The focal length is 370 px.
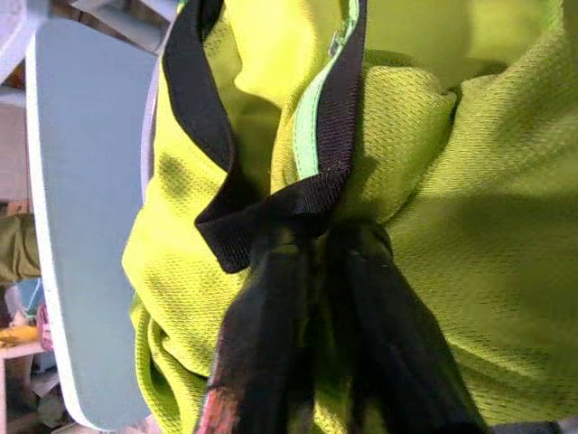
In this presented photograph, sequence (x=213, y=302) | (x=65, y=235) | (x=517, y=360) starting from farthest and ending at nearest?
(x=65, y=235) > (x=213, y=302) > (x=517, y=360)

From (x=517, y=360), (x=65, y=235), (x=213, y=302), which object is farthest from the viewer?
(x=65, y=235)

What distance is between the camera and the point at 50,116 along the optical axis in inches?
12.88

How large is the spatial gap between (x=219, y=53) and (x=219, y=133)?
1.56 inches

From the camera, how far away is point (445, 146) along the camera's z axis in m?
0.09

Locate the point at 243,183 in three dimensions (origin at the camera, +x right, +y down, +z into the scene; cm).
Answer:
(-1.5, -0.9, 11.0)

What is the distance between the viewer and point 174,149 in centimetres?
12.9

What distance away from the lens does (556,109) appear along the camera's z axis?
3.35 inches

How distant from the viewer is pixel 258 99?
0.12 metres

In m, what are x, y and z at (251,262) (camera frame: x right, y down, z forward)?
(-0.009, 0.010, 0.080)

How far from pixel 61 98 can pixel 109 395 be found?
26.9 cm

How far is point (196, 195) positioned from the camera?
0.396 ft

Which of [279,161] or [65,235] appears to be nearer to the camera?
[279,161]

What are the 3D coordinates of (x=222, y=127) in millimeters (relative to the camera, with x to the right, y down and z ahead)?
(-22, -28, 116)

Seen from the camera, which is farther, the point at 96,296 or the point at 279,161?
the point at 96,296

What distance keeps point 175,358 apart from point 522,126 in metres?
0.12

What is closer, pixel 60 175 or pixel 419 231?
pixel 419 231

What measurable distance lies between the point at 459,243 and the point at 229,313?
0.06m

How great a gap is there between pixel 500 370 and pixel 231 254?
69 mm

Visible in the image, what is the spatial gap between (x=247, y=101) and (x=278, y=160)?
36 millimetres

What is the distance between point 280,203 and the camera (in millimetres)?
88

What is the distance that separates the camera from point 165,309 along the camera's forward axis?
12.1 centimetres

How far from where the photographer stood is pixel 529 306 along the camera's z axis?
0.286 ft
